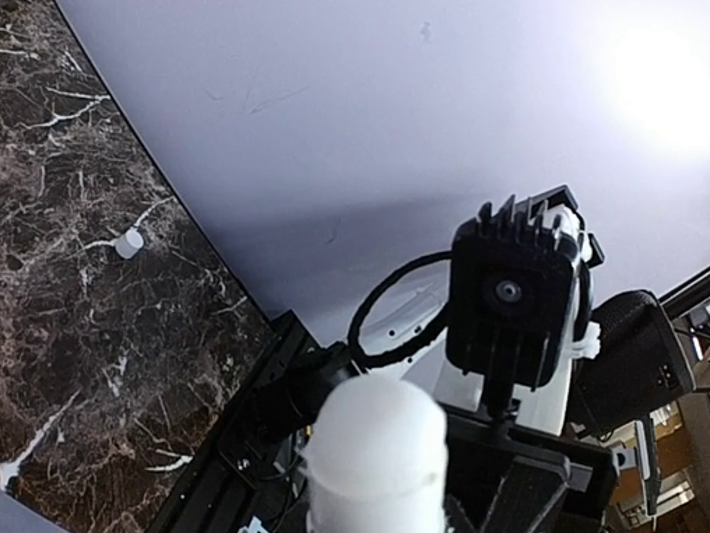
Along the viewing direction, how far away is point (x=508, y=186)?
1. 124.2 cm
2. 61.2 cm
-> 2.
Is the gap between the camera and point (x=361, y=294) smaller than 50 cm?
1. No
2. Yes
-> 1.
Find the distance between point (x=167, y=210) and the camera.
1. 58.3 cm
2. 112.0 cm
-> 1.
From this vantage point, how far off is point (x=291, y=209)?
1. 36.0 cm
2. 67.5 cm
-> 2.
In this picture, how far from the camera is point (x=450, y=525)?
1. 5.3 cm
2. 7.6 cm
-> 2.
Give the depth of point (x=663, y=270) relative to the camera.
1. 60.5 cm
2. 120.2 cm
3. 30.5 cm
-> 1.
